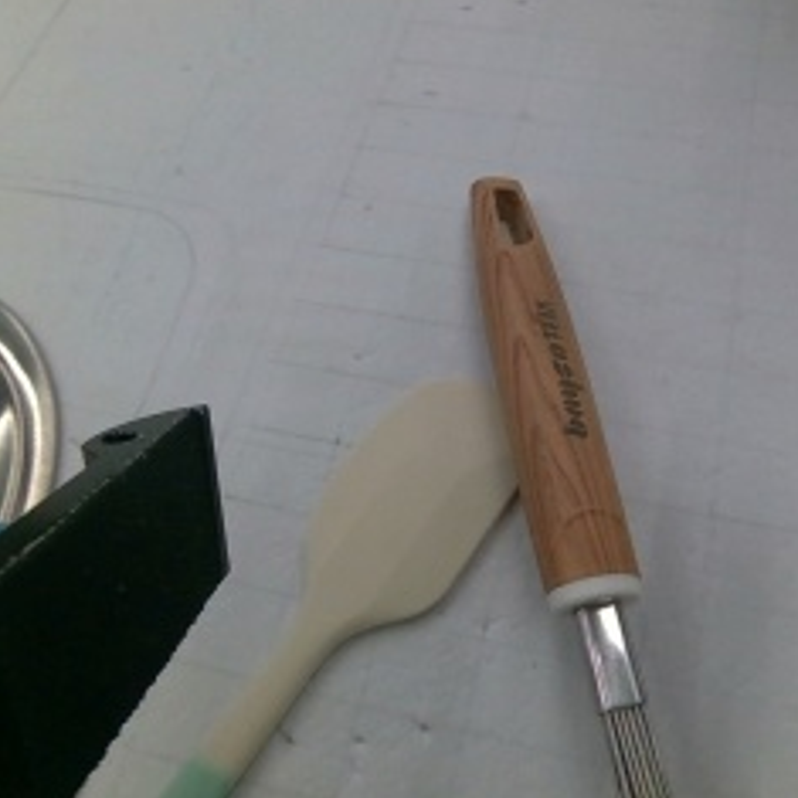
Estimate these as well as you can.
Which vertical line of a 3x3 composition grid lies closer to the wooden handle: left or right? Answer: Right
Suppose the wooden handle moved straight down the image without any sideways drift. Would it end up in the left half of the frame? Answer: No
